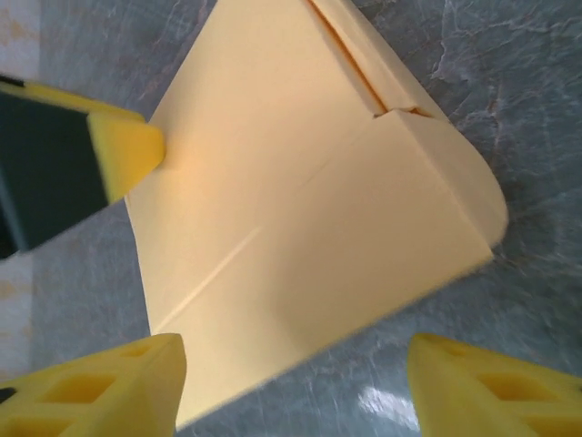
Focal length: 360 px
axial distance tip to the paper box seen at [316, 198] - 1 in.
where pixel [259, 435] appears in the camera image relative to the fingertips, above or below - Below.
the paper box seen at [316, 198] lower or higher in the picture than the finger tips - Higher.
